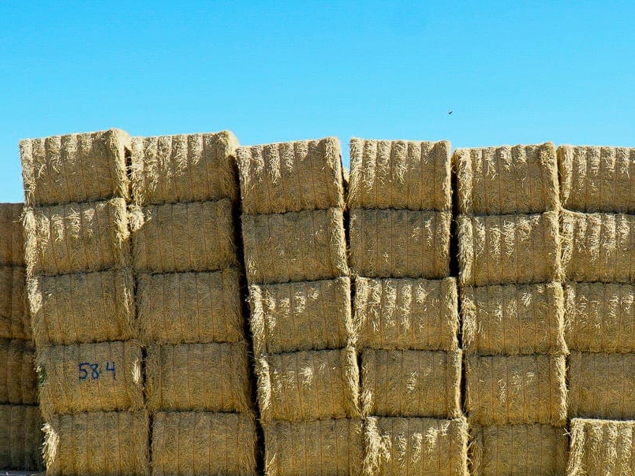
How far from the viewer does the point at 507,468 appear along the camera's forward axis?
43.9 feet

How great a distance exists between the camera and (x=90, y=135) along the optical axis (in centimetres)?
1503

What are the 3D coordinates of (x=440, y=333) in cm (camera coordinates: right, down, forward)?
(189, 147, 1376)

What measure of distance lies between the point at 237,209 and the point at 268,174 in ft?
3.19

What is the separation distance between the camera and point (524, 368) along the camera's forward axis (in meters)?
13.5

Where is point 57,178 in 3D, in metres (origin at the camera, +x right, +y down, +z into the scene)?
(-4.02, -0.87, 15.21)

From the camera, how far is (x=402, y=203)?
14.2 meters

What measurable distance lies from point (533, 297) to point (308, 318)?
11.4 feet

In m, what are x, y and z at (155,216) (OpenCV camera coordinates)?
(-2.51, -0.30, 15.00)

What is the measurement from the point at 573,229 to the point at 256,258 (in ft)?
16.2

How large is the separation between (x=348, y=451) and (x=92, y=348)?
175 inches

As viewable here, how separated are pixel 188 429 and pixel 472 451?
14.6 feet

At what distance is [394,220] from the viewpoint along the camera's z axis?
14177 mm

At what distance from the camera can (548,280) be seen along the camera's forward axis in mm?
13592

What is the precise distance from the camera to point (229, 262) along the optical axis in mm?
14765

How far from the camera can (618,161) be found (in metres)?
13.8

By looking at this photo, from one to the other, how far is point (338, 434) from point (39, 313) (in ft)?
16.9

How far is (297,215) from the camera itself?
1442 centimetres
